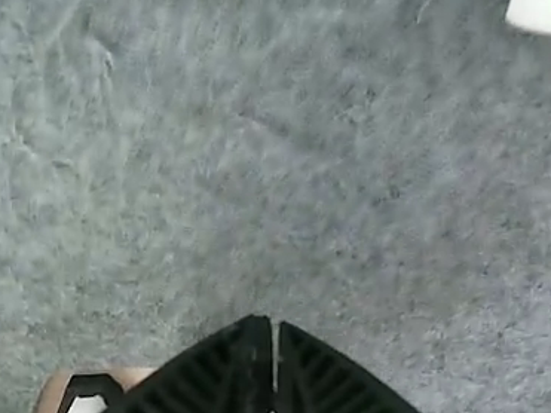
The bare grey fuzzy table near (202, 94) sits 0.192m from the camera.
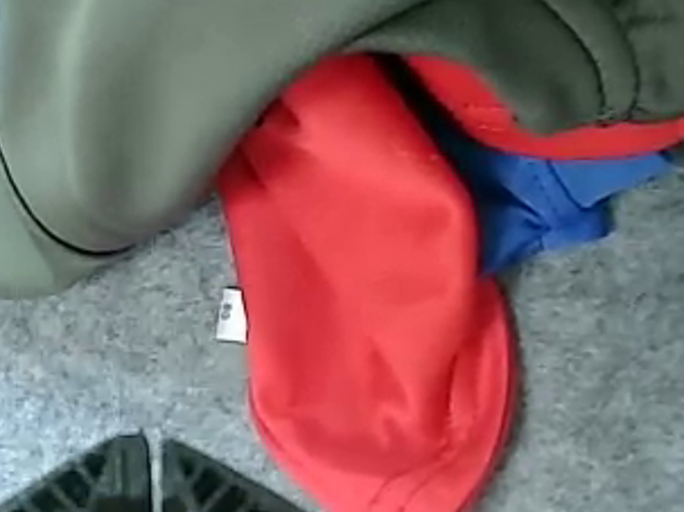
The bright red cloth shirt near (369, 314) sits 0.237m from the camera.
